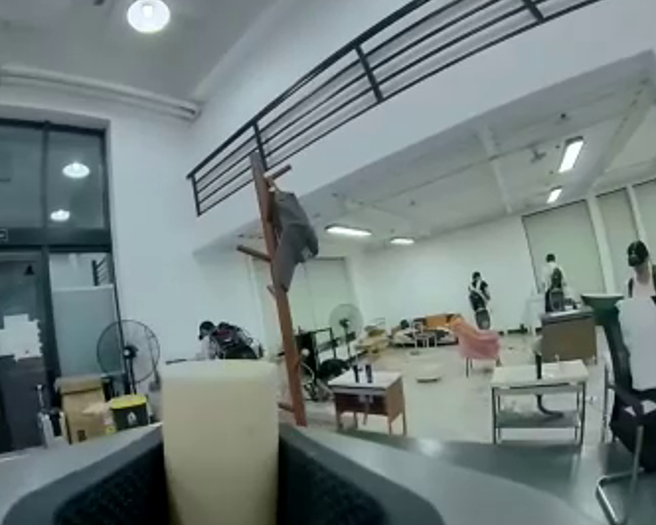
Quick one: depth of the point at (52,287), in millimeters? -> 2613 millimeters
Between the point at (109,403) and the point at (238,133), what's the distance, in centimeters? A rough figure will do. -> 366 centimeters
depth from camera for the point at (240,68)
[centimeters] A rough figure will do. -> 375 centimeters
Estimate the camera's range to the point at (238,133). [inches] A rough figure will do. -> 144 inches
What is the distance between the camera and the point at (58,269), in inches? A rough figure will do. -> 107 inches
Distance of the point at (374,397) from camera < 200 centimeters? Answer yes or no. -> no
